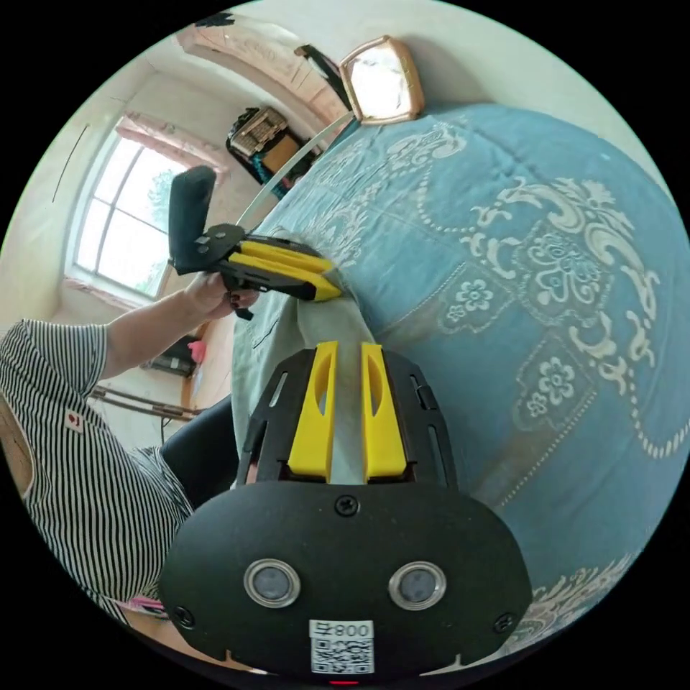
**Question:** How far does the camera sit from the spot at pixel <374, 315>? [inches] Reply in plain English.
**Answer:** In camera coordinates, the spot at pixel <374, 315> has a depth of 11.4 inches.

**Question:** Camera distance of the spot at pixel <495, 379>? [inches] Reply in plain English.
**Answer:** The distance between the lens and the spot at pixel <495, 379> is 6.7 inches.

**Question:** Can you tell how far the spot at pixel <476, 312> is from the camera? [inches] Reply in plain English.
**Answer:** From the viewpoint of this photo, the spot at pixel <476, 312> is 7.9 inches away.

